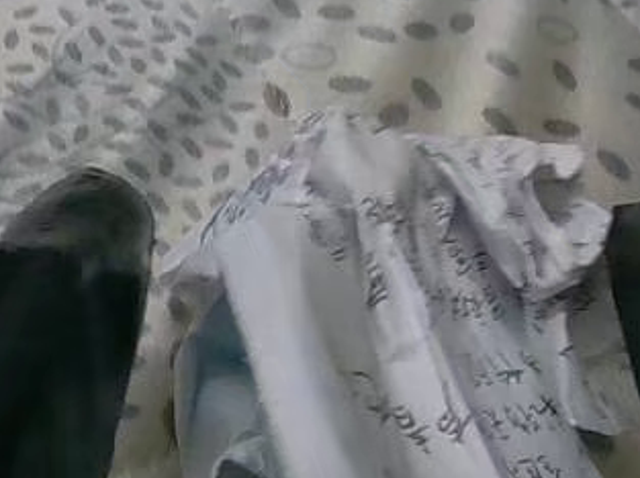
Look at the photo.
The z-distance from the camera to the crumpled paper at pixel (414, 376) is 4 in.
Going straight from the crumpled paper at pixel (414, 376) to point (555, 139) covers 4 in.
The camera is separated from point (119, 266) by 3 in.
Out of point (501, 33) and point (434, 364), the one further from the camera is point (501, 33).
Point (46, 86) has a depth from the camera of 6 in.
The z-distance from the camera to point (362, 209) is 4 in.
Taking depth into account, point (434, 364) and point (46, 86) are 4 in apart.
